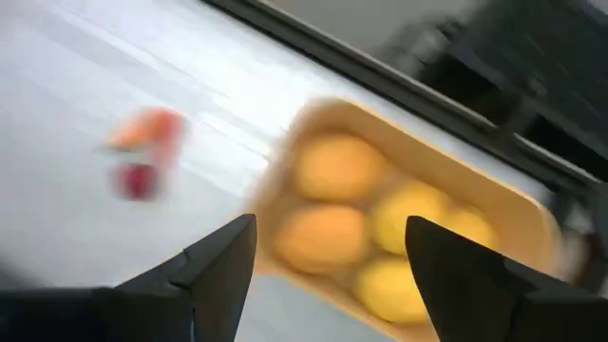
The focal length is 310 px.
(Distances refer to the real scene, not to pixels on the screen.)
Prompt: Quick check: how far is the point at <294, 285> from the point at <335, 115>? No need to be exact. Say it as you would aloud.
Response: sixteen centimetres

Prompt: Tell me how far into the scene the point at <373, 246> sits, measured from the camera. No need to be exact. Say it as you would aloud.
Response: twenty-six centimetres

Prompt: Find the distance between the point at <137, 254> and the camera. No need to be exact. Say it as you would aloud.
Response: twenty-nine centimetres

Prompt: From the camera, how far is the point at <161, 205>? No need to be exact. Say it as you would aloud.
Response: thirty centimetres

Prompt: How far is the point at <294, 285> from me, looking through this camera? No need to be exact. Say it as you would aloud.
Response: twenty-nine centimetres

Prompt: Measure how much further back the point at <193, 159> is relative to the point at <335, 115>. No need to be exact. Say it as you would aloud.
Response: seven centimetres

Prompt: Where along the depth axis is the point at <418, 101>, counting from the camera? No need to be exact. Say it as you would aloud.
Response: twenty-nine centimetres

